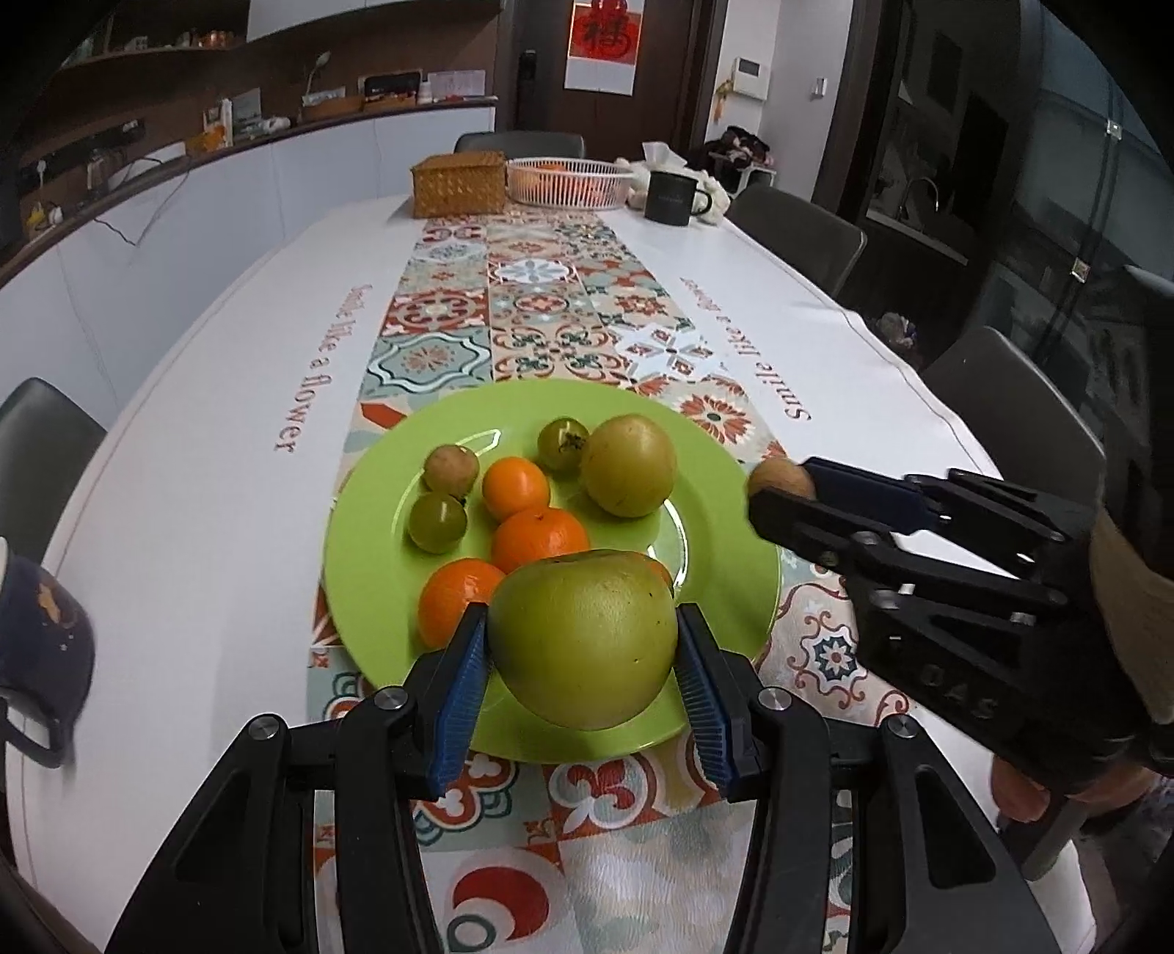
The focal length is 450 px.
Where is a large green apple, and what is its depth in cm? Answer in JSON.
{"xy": [583, 638], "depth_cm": 9.3}
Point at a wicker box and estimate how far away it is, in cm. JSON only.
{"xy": [459, 183], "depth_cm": 58.7}
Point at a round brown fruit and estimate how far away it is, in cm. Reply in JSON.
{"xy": [780, 478], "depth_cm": 14.1}
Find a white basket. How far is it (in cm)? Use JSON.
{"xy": [569, 180], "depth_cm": 63.9}
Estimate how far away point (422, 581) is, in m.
0.19
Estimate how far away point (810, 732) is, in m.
0.07
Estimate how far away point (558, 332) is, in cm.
36.5
